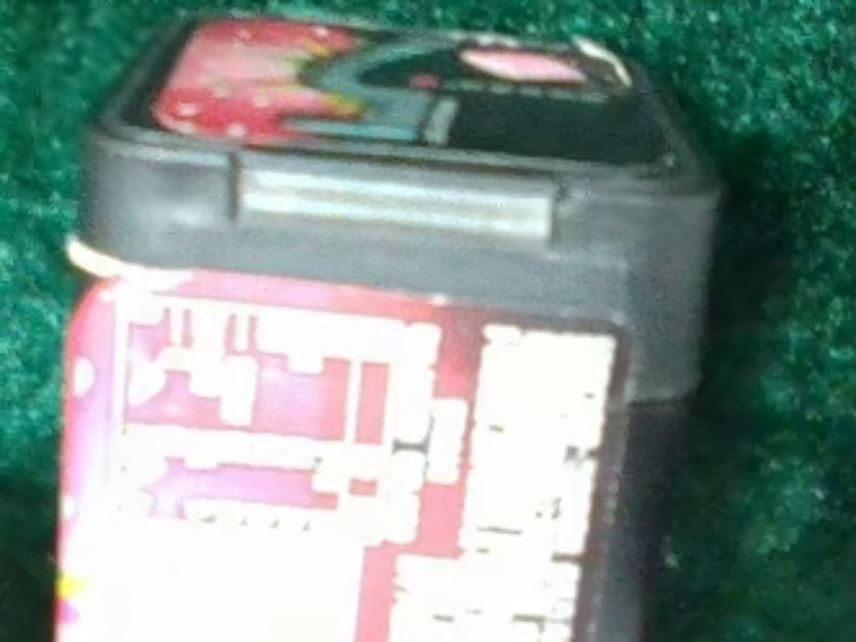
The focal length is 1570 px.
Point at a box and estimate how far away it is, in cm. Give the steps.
Pixel: (382, 351)
Endpoints: (66, 416), (673, 457)
Size in pixels = sqrt((673 - 66)^2 + (457 - 416)^2) = 608 px
Actual size ≈ 3.8 cm
Depth = focal length * actual size / size in pixels = 1570 * 3.8 / 608 = 9.8 cm
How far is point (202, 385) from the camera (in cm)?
9.6
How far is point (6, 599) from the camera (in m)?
0.147
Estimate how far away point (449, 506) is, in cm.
9.9
